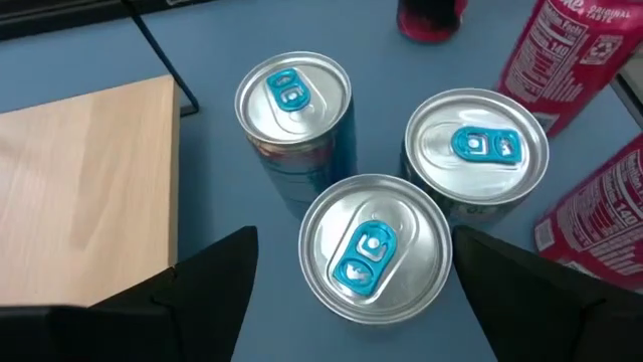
Prompt: Looking down the gripper's axis, how far ahead of the tips is the silver-and-blue beverage can at pixel (293,99)?
Response: about 0.049 m

Prompt: Distance and direction, both horizontal and vertical, from the gripper's aim to the silver-and-blue beverage can at pixel (293,99)?
Response: 0.024 m left; 0.042 m up

Prompt: Estimate the left/right move needed to align the gripper with the red can at pixel (581,38).
Response: 0.133 m right

Prompt: How far does the arm still need to advance before the fingertips are even with the red can at pixel (581,38)?
Response: about 0.101 m

